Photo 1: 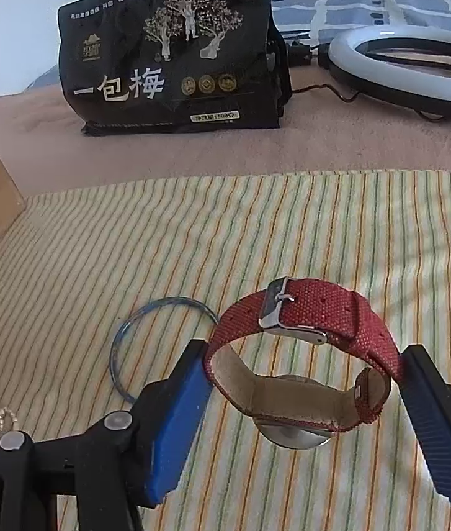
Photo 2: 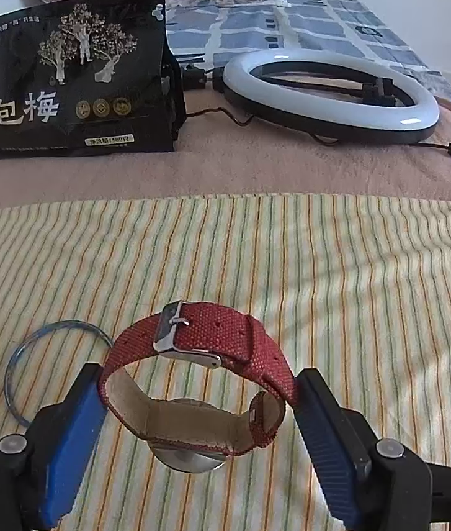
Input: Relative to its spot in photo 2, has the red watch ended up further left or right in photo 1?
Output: right
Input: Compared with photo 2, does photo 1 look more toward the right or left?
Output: left
